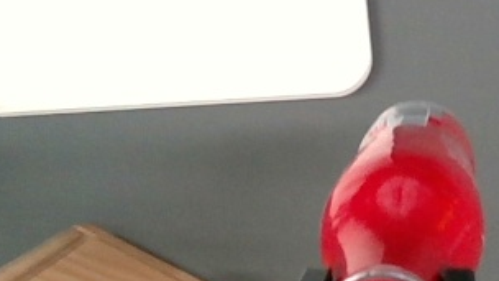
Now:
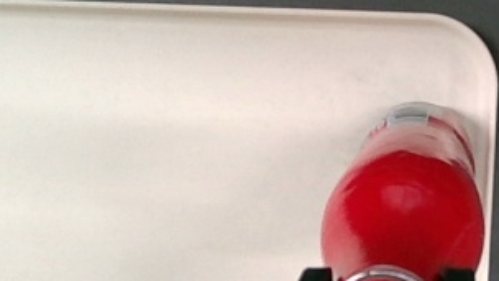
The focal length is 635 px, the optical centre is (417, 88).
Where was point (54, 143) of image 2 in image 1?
out of view
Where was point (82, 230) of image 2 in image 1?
out of view
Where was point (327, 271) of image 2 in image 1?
on the gripper
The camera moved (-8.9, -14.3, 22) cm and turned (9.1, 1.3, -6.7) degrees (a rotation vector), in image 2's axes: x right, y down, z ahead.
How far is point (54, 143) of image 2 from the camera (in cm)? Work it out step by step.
Match in image 1: out of view, so can't triangulate
Depth by eye: about 32.8 cm
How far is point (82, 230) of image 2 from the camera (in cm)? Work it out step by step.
Match in image 1: out of view, so can't triangulate
Depth by eye: about 32.9 cm
